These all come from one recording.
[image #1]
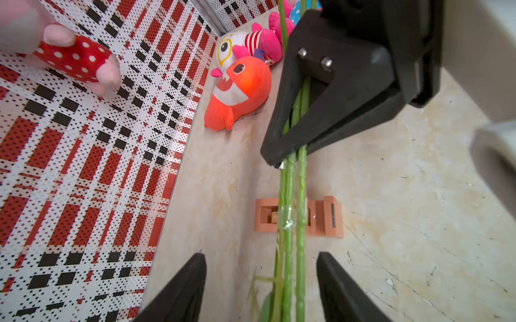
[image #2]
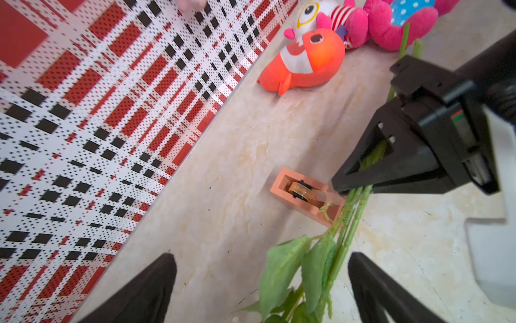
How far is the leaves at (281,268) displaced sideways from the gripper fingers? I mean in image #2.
1.4 cm to the right
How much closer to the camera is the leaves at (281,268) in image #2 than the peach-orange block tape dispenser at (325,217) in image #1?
8.9 cm
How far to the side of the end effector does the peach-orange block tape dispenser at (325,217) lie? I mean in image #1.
7.6 cm to the right
